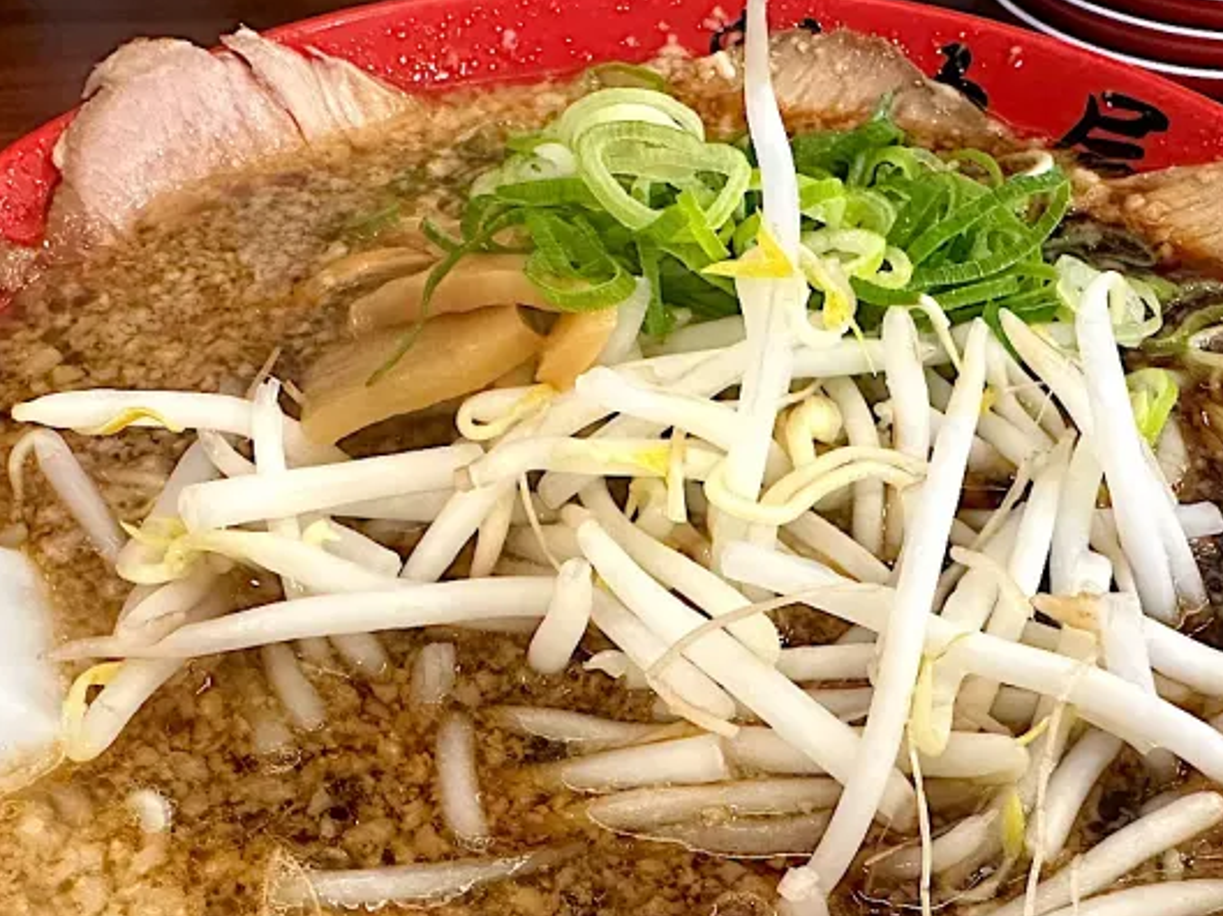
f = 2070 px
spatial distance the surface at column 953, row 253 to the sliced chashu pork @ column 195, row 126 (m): 0.129
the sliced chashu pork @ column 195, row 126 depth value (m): 0.341
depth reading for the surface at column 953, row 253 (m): 0.299
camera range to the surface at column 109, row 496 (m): 0.296
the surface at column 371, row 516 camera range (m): 0.287
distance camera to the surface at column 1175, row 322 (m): 0.324
